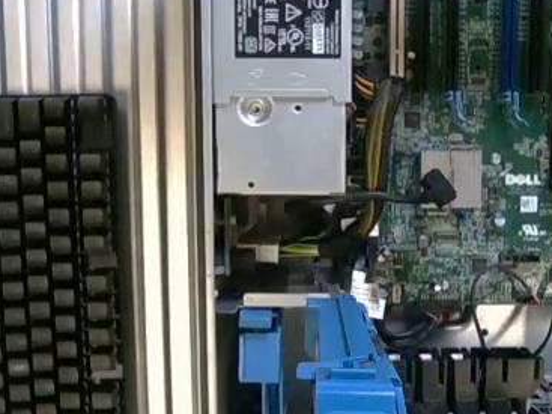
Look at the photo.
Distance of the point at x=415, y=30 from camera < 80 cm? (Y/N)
Y
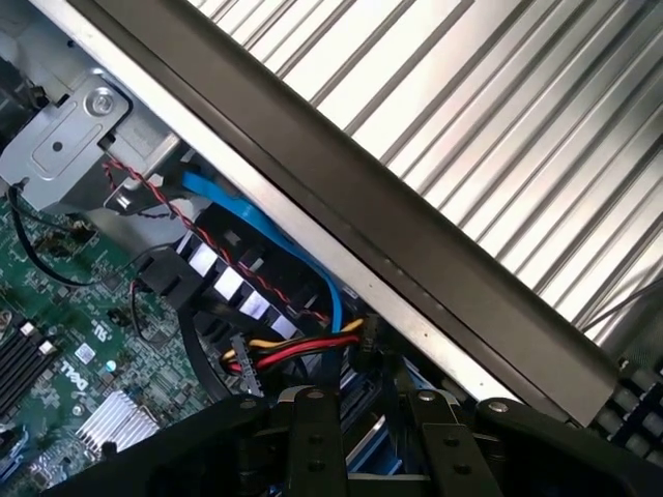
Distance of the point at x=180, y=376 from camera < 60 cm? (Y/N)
Y
